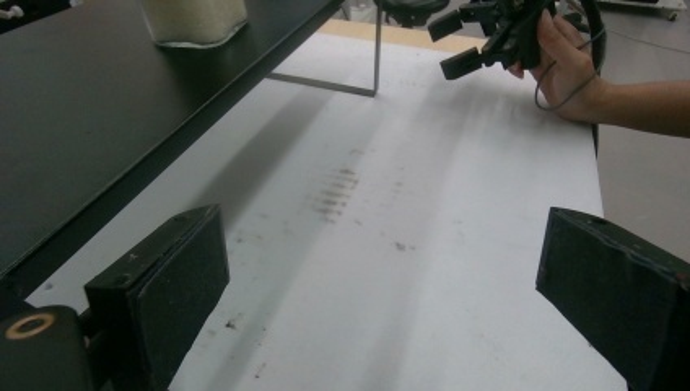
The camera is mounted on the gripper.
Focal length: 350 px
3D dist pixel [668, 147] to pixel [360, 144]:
64 inches.
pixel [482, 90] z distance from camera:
18 inches.
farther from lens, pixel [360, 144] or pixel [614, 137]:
Pixel [614, 137].
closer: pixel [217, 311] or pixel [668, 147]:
Pixel [217, 311].
